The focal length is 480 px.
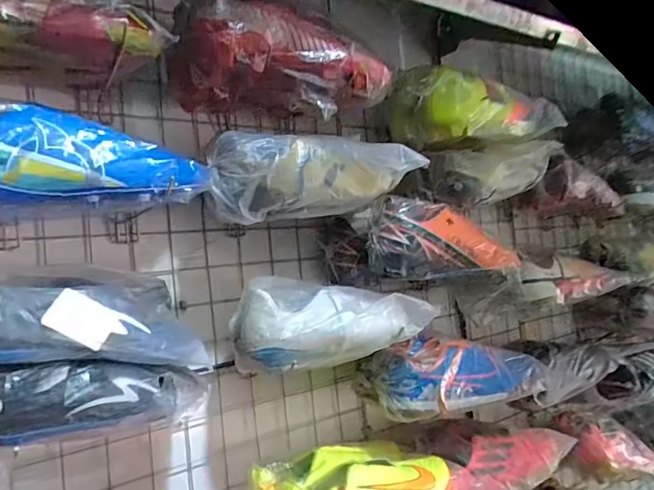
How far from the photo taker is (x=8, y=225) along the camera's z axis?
54.3cm

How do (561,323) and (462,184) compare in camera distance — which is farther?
(561,323)

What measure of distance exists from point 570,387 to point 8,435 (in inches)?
32.36

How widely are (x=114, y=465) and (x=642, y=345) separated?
1071mm

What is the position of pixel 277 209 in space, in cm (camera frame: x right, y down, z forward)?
(-5.8, -4.2, 55.9)

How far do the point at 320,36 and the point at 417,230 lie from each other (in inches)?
10.90

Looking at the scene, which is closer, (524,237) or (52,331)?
(52,331)

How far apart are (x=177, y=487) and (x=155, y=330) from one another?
0.283m

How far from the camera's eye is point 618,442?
916 mm

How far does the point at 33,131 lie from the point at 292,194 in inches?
10.42

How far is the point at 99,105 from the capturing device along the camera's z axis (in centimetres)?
60.5

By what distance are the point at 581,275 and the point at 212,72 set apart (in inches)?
26.05

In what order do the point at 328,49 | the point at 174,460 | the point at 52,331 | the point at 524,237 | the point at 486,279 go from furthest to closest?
the point at 524,237
the point at 486,279
the point at 174,460
the point at 328,49
the point at 52,331

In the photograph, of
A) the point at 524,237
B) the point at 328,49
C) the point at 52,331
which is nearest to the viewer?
the point at 52,331

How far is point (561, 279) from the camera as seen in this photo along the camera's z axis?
79.2cm

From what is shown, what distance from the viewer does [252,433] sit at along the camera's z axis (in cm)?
68.9

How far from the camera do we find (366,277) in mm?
724

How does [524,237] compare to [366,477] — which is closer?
[366,477]

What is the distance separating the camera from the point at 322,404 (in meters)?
0.755

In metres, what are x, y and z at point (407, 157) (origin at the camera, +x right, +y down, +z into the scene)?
(0.108, -0.117, 0.636)

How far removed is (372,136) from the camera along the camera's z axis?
2.764ft

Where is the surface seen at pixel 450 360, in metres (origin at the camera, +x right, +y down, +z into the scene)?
(0.172, 0.161, 0.665)

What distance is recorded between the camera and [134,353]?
45.6cm
